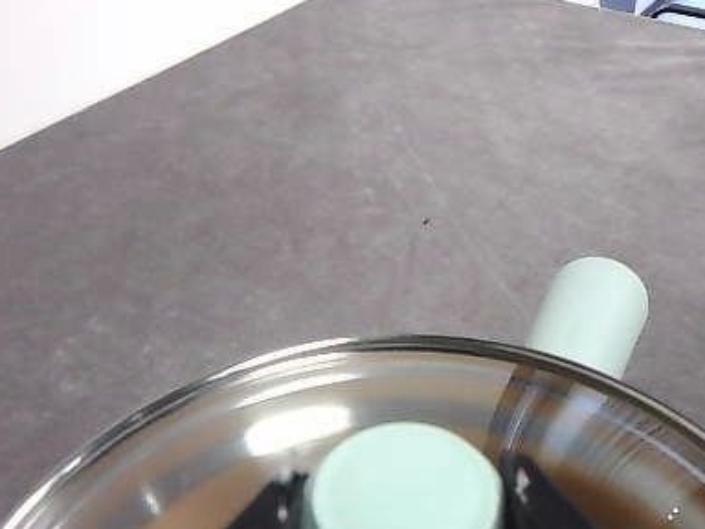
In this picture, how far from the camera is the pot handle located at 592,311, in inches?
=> Somewhere near 9.5 in.
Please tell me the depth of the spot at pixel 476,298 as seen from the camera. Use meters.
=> 0.434 m.
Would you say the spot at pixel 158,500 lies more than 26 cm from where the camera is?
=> no
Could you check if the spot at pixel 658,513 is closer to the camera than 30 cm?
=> yes
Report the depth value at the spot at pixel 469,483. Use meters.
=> It's roughly 0.113 m from the lens.
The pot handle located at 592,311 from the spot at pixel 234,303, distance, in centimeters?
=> Approximately 23.7 cm.
